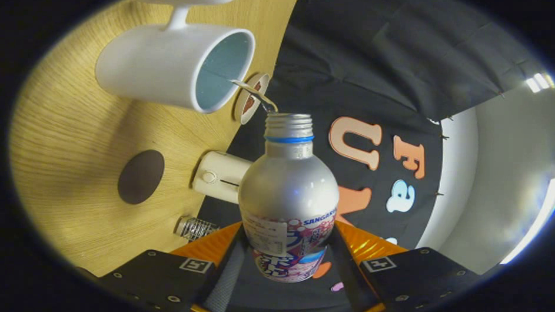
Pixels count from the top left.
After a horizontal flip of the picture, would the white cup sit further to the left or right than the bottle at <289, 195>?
Right.

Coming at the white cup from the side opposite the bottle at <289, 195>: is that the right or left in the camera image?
Left.

